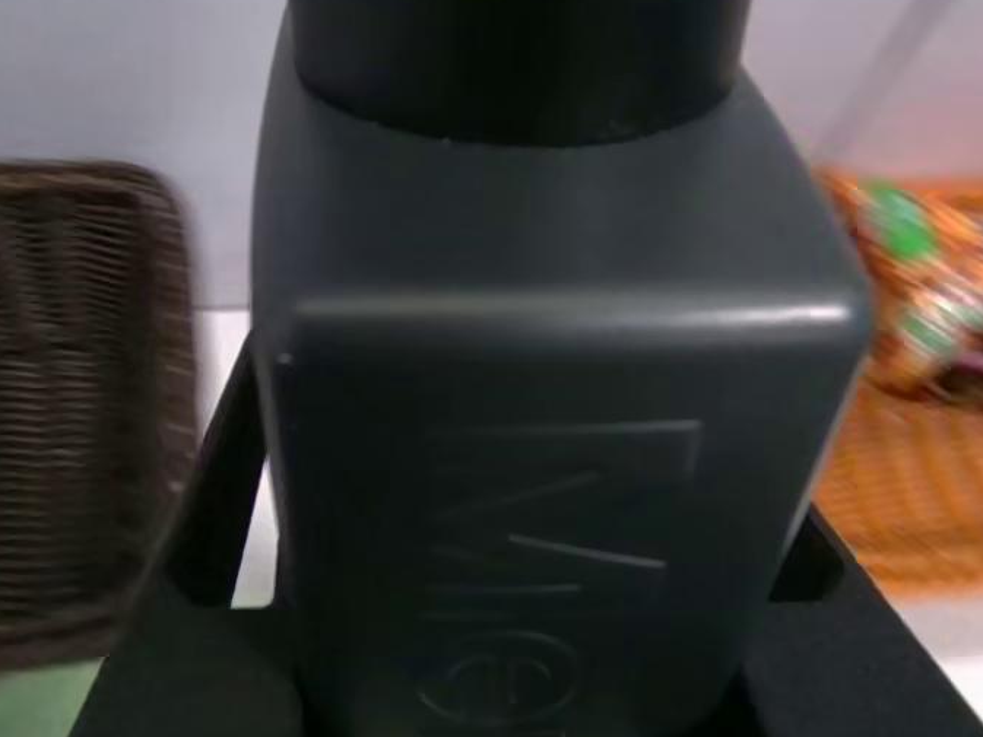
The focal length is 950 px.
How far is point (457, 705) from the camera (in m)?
0.070
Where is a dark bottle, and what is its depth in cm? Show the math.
Position in the image: (561, 299)
Edge pixels: (254, 331), (868, 331)
Span in pixels = 868 - 254 = 614 px
True span: about 3.3 cm
Distance from the camera = focal length * true span / span in pixels = 950 * 3.3 / 614 = 5.1 cm
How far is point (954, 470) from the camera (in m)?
0.468
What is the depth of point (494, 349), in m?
0.049
